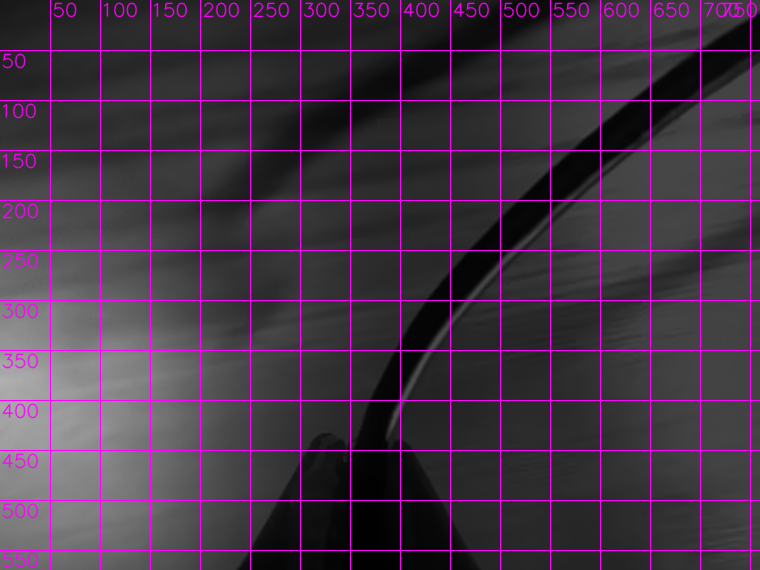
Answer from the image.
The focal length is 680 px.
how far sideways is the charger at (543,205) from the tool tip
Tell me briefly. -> Roughly 0.023 m right for the charger at (543,205).
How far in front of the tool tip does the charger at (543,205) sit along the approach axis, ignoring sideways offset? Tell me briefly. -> Something like 0.012 m.
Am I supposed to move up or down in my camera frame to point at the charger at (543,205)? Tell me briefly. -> Up.
